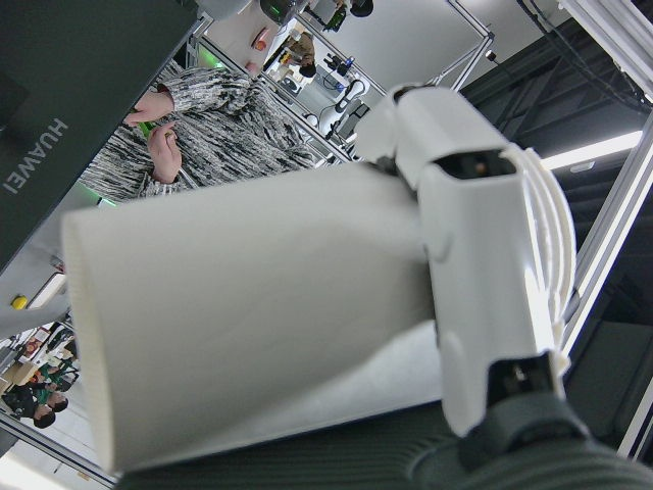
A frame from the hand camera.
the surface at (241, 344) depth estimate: 11cm
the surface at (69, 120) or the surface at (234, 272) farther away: the surface at (69, 120)
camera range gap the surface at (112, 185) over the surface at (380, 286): 117cm
